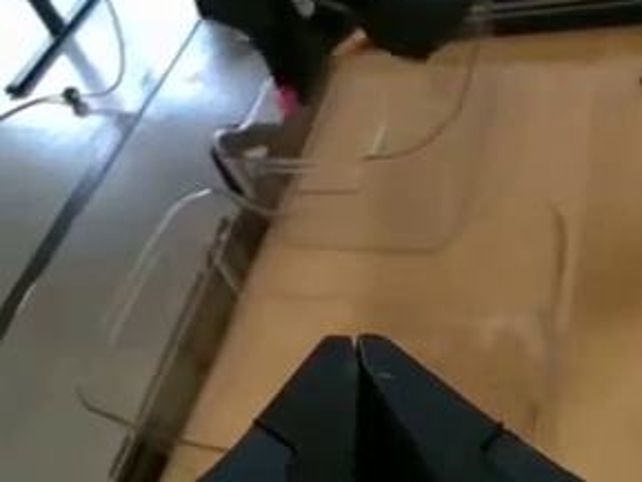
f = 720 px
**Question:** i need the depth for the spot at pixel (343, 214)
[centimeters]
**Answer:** About 57.9 cm.

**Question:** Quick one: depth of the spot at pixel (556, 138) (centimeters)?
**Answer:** About 56.5 cm.

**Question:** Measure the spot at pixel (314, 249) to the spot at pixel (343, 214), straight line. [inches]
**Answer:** About 1.5 in.

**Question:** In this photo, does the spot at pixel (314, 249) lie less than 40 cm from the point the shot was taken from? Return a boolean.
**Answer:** False

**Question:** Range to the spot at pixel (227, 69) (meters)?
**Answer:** About 2.567 m.

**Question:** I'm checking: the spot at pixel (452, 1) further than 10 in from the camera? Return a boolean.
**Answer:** True

